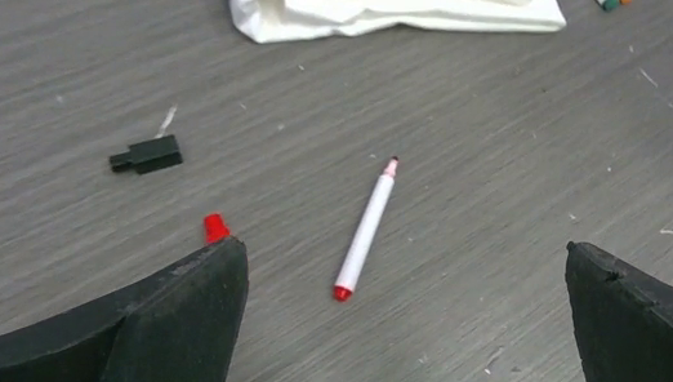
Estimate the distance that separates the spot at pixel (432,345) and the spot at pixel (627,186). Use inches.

Roughly 6.2 inches in a straight line.

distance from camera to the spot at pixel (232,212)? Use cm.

Roughly 29.8 centimeters from the viewpoint.

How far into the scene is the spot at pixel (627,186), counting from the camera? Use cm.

32.1 centimeters, roughly.

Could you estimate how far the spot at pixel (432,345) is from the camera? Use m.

It's roughly 0.277 meters from the lens.

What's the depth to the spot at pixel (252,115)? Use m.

I'd estimate 0.322 meters.

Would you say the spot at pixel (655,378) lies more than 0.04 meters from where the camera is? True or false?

True

